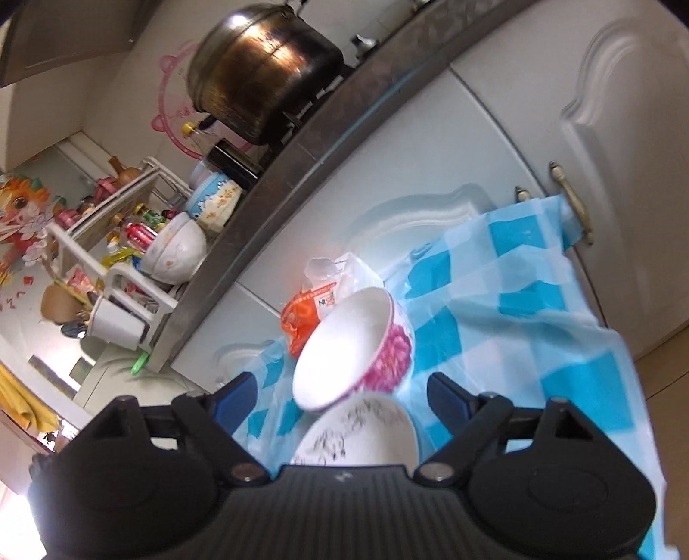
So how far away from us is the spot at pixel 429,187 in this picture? 33 cm
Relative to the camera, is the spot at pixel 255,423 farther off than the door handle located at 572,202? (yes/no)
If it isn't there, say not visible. yes
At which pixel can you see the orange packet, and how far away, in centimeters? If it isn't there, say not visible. 301,314, 37 cm
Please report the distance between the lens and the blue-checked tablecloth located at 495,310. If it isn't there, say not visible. 23 cm
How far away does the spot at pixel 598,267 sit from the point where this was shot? 34 cm
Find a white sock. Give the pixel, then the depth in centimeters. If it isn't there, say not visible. not visible
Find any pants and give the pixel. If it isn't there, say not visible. not visible
